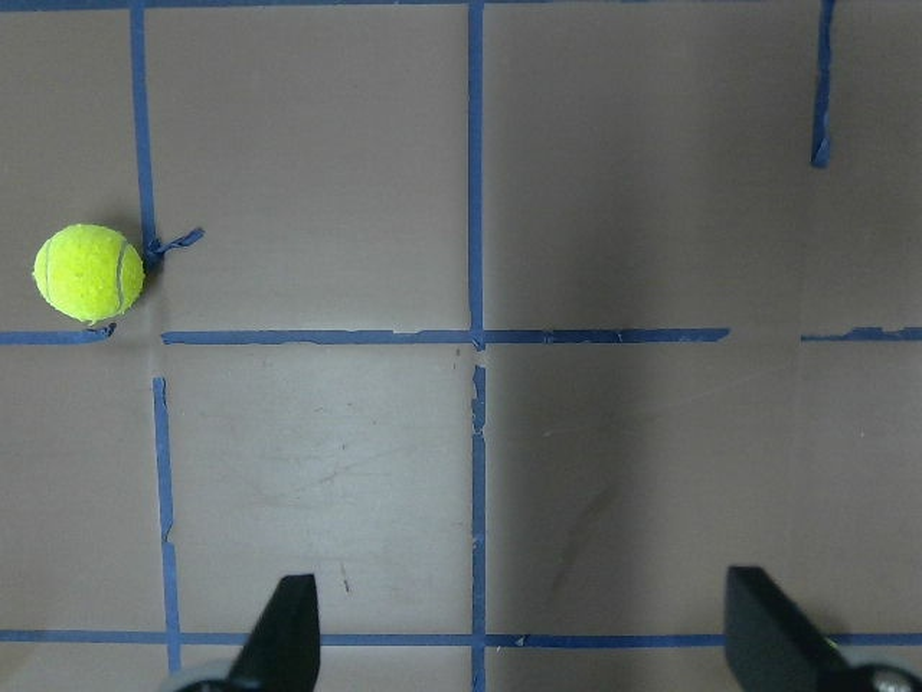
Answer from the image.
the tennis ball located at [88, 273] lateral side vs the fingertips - left
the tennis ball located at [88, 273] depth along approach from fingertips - 28.7 cm
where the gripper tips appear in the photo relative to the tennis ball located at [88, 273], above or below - below
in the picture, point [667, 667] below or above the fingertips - below
